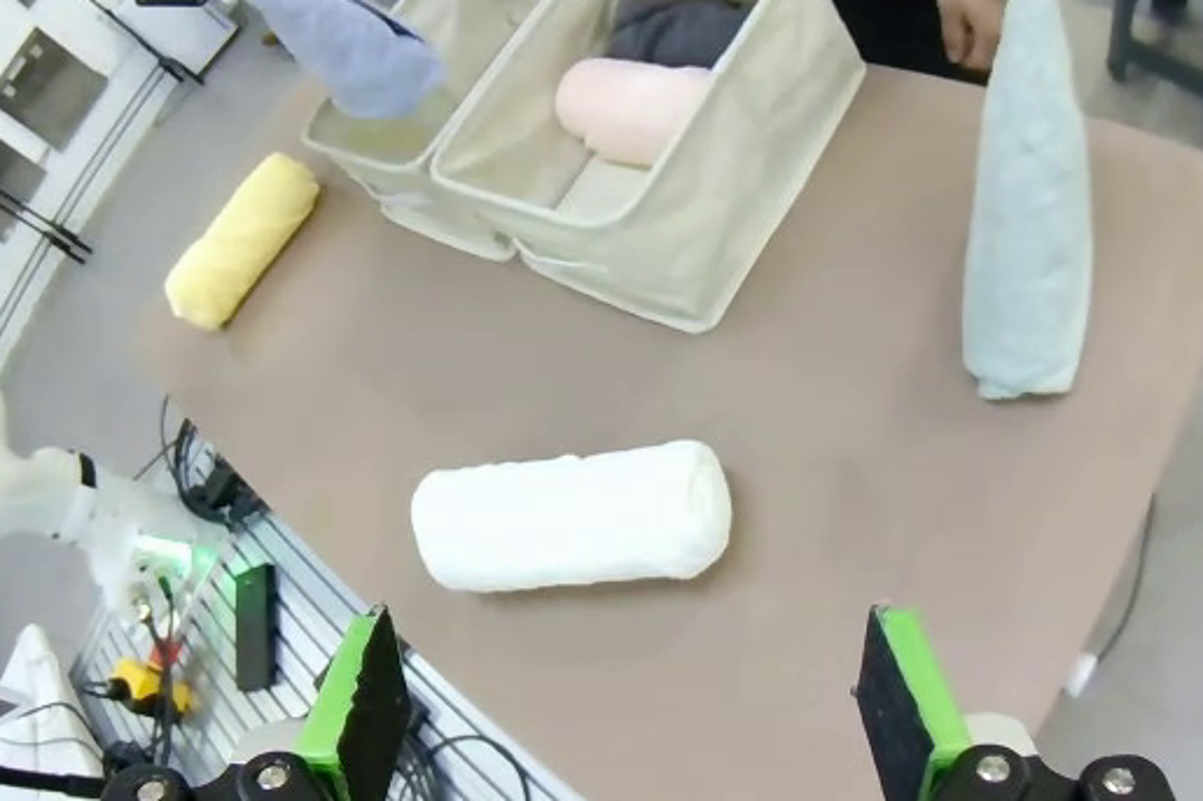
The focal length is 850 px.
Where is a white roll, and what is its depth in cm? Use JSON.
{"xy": [624, 514], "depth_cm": 51.1}
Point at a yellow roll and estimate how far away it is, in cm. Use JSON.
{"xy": [220, 269], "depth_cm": 88.5}
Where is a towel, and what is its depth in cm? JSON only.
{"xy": [1028, 258], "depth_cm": 44.7}
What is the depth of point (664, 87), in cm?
63.8
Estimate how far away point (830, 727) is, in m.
0.473
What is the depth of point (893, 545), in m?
0.499
